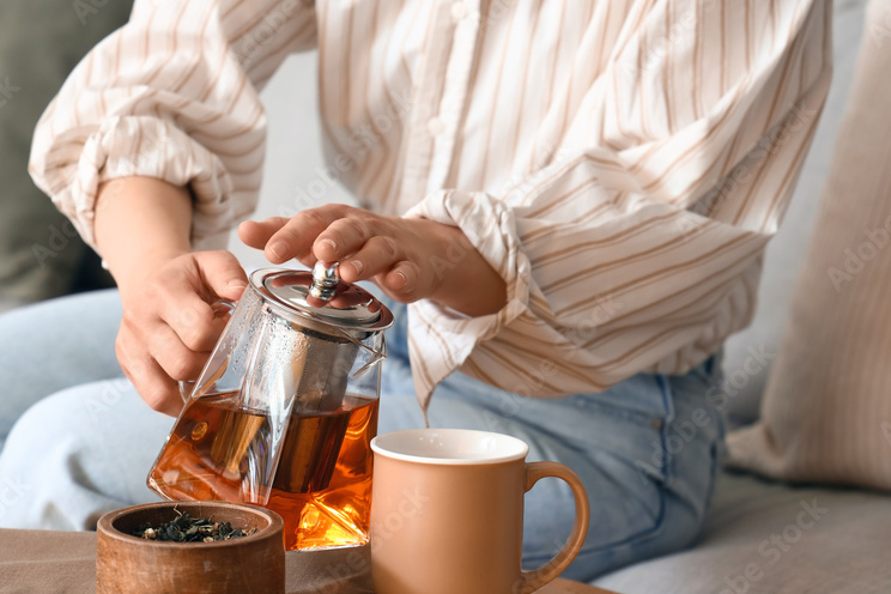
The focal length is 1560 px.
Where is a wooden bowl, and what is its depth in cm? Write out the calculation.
Pixel: (188, 569)
Opposite edges: (97, 571), (282, 567)
Apparent size = sqrt((282 - 97)^2 + (571 - 567)^2) = 185 px
Actual size ≈ 9.4 cm
Depth = focal length * actual size / apparent size = 1560 * 9.4 / 185 = 79.3 cm
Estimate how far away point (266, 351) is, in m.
0.88
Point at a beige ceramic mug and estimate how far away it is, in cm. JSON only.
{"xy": [458, 525], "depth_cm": 84.5}
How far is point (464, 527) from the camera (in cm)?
84.5
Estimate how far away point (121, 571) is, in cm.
79.5
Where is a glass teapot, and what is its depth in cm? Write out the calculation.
Pixel: (288, 407)
Opposite edges: (285, 544), (323, 266)
Apparent size = sqrt((323 - 285)^2 + (544 - 266)^2) = 281 px
Actual size ≈ 16.1 cm
Depth = focal length * actual size / apparent size = 1560 * 16.1 / 281 = 89.4 cm
